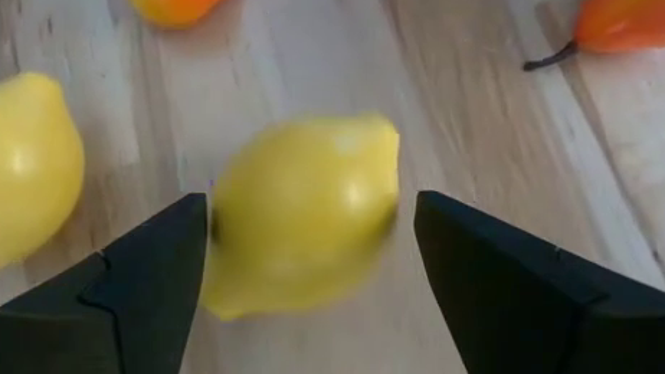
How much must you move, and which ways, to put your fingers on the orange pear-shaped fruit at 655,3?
Right by 87 millimeters, up by 44 millimeters, forward by 27 millimeters
